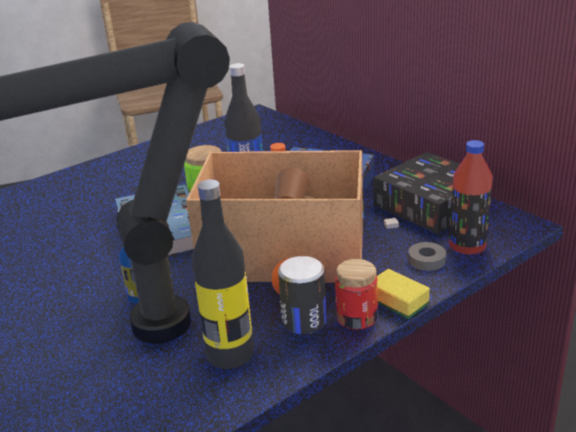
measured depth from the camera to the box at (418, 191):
141 cm.
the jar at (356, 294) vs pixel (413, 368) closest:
The jar at (356, 294).
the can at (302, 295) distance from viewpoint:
110 cm.
